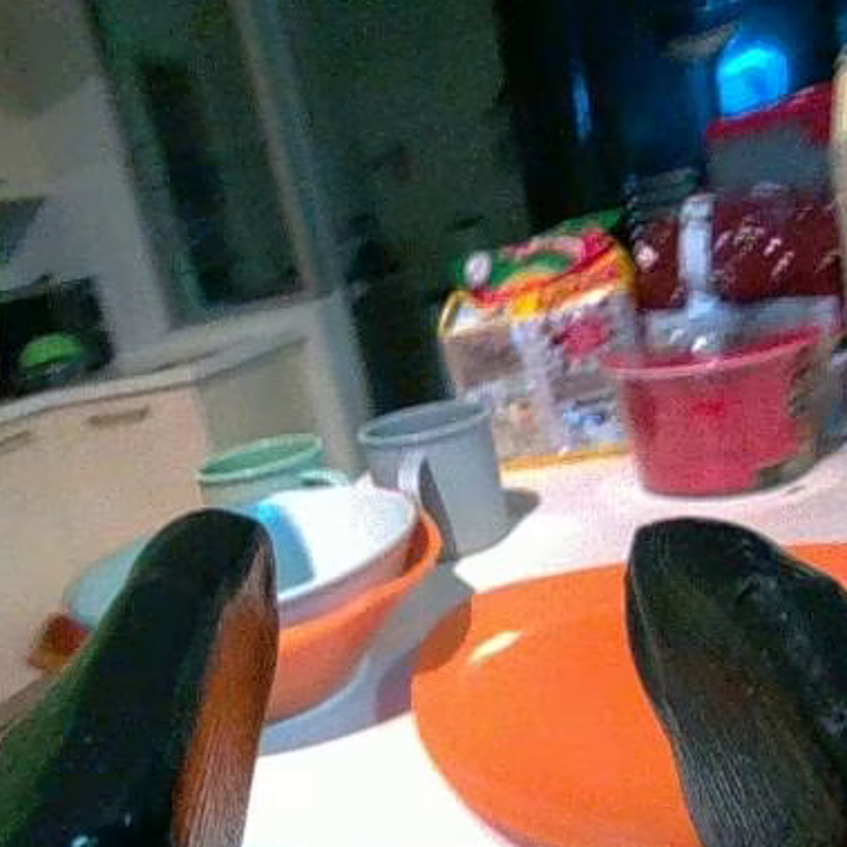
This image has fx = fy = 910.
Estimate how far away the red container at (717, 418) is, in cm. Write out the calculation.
True size ≈ 10.6 cm
Edge pixels: (630, 430), (819, 406)
Apparent size = √((819 − 630)² + (430 − 406)²) = 191 px
Distance = focal length × true size / apparent size = 910 × 10.6 / 191 = 50.5 cm
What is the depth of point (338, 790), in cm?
33.6
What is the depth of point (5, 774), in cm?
6.3
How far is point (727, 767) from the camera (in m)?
0.078
